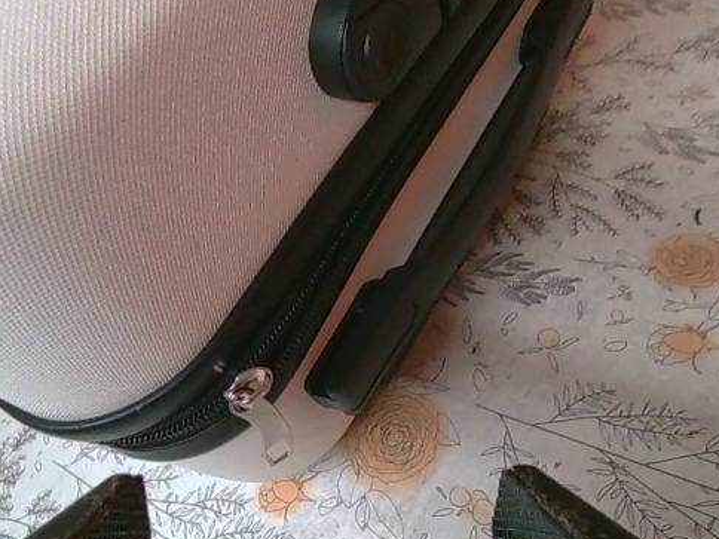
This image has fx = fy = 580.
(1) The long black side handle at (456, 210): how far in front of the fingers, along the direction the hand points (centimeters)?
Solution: ~14.1 centimeters.
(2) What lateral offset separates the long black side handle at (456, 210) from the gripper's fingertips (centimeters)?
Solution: 5.3 centimeters right.
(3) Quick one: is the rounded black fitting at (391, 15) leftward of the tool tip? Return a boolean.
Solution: False
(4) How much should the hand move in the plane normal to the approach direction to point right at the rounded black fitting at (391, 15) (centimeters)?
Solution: 1.8 centimeters right, then 7.1 centimeters up.
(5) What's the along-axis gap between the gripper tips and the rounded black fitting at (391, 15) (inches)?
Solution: ~3.5 inches.
